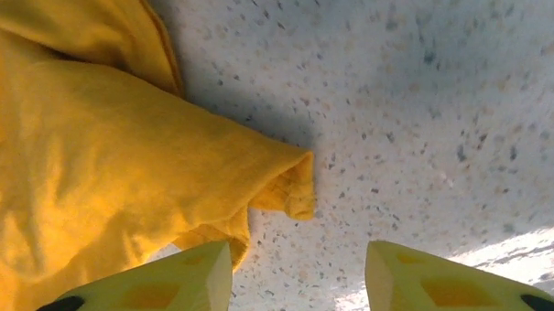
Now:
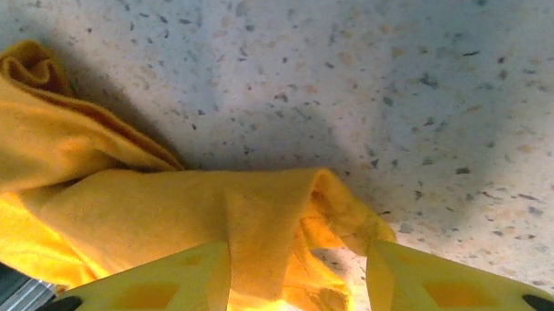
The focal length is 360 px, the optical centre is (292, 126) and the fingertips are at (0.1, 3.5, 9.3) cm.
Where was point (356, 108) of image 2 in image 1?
[345, 131]
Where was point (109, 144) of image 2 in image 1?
[134, 52]
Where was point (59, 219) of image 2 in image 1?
[43, 82]
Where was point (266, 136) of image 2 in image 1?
[273, 116]
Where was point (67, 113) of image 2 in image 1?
[121, 10]
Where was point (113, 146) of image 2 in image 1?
[136, 55]
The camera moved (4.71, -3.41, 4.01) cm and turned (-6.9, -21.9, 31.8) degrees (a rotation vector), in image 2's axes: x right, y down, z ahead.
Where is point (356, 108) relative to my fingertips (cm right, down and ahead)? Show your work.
Same point in image 1: (345, 131)
Lens distortion: small
With the camera's turn undone = (345, 131) rotated by (6.9, 21.9, -31.8) degrees = (476, 12)
Shift in x = 476 - 356 = 120 px
Pixels from centre = 476 - 292 = 184 px
Depth = (focal length * move right - pixels from centre * move ahead) / shift = (360 * 4.71 - 184 * 4.01) / 120 = (1695.6 - 737.84) / 120 = 957.76 / 120 = 8.0 cm
Right of the camera = (x - centre x) * depth / focal length = (356 - 292) * 8.0 / 360 = 1.4 cm
Down from the camera = (y - centre y) * depth / focal length = (108 - 126) * 8.0 / 360 = -0.4 cm
From the fingertips = (right, down, depth) - fingertips = (1.4, -0.4, 8.0) - (0.1, 3.5, 9.3) = (1.3, -3.9, -1.3) cm
If I closed now, would that point be between the fingertips? no
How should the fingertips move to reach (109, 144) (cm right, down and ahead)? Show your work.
Same point in image 1: (134, 52)
Lens distortion: small
With the camera's turn undone = (134, 52) rotated by (6.9, 21.9, -31.8) degrees = (248, 69)
Shift in x = 248 - 109 = 139 px
Pixels from centre = 248 - 292 = -44 px
Depth = (focal length * move right - pixels from centre * move ahead) / shift = (360 * 4.71 - (-44) * 4.01) / 139 = (1695.6 - (-176.44)) / 139 = 1872.04 / 139 = 13.5 cm
Right of the camera = (x - centre x) * depth / focal length = (109 - 292) * 13.5 / 360 = -6.9 cm
Down from the camera = (y - centre y) * depth / focal length = (144 - 126) * 13.5 / 360 = 0.7 cm
From the fingertips = (right, down, depth) - fingertips = (-6.9, 0.7, 13.5) - (0.1, 3.5, 9.3) = (-7.0, -2.8, 4.2) cm
If I closed now, would that point be between the fingertips? no
